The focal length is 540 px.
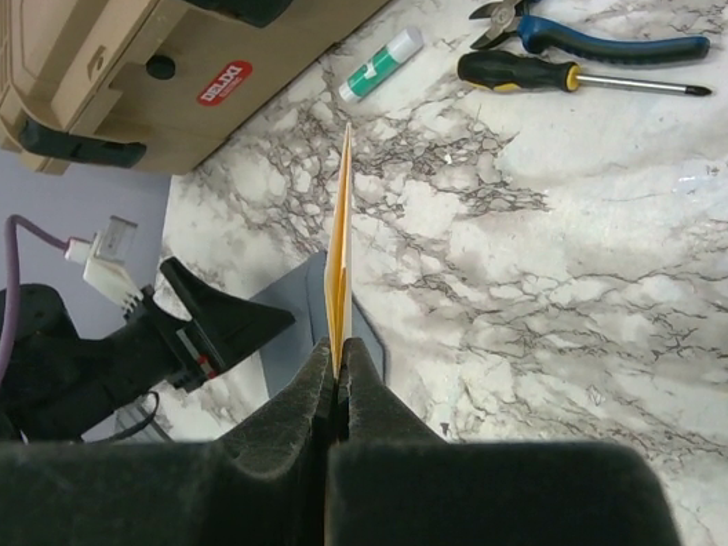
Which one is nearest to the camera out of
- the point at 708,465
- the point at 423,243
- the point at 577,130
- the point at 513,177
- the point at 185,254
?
the point at 708,465

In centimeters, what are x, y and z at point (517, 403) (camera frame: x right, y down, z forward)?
(10.1, 8.5, 35.2)

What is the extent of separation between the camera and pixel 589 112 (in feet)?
1.075

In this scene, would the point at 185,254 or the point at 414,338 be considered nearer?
the point at 414,338

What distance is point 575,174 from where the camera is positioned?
1.087ft

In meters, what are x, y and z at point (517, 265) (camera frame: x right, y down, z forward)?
(0.102, -0.005, 0.357)

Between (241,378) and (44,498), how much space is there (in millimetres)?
577

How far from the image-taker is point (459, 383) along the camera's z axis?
0.385 m

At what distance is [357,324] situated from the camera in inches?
18.17

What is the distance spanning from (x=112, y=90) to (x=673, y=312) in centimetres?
44.7

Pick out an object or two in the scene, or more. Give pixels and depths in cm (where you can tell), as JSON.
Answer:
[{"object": "letter", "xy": [339, 248]}, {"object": "screwdriver", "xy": [570, 77], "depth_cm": 32.2}]

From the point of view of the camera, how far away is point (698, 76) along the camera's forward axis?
28.5cm

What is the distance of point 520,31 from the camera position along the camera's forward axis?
1.116 feet

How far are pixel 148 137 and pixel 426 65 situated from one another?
30.2 cm

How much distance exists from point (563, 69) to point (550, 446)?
337mm

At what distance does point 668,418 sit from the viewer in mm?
288

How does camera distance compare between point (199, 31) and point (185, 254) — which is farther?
point (185, 254)

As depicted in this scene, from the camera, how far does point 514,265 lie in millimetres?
359
